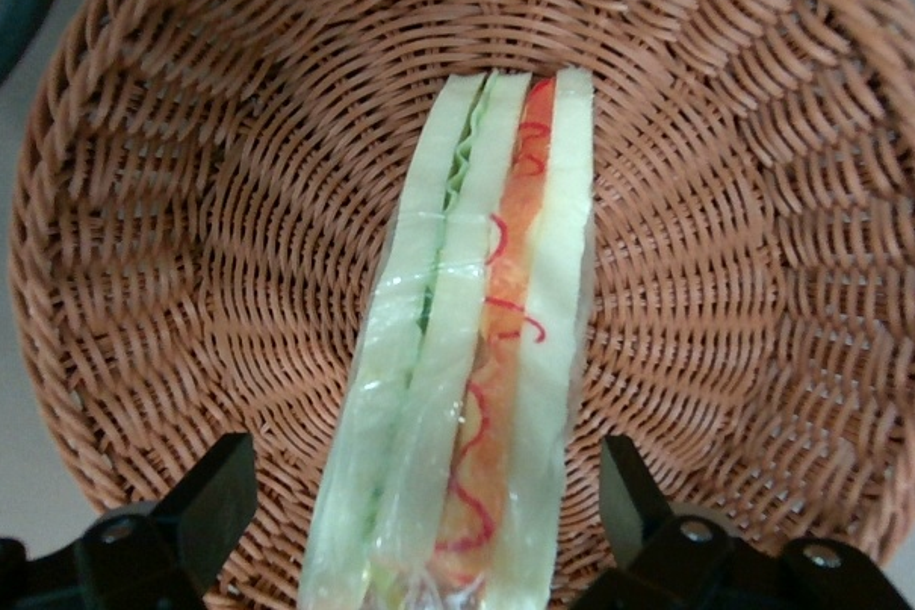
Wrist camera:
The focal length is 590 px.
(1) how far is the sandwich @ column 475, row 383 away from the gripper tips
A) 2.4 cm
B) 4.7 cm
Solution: B
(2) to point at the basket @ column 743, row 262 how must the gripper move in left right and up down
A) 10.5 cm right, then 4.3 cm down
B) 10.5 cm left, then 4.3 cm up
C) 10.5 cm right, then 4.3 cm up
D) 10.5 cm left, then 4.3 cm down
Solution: C
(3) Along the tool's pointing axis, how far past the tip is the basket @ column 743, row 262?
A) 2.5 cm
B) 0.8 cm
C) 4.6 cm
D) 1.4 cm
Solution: C
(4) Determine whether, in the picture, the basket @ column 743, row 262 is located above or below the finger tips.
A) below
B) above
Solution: B
